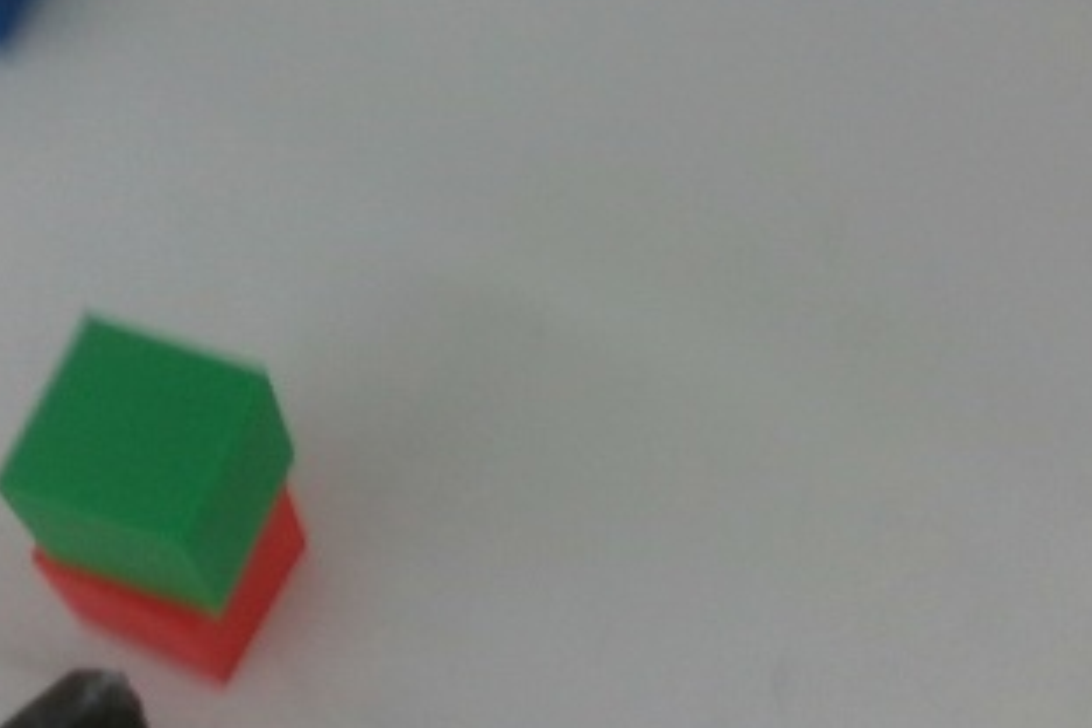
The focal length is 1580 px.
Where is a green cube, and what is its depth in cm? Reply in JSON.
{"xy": [141, 477], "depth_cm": 38.1}
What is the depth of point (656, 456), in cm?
49.8
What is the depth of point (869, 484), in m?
0.495
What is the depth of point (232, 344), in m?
0.512
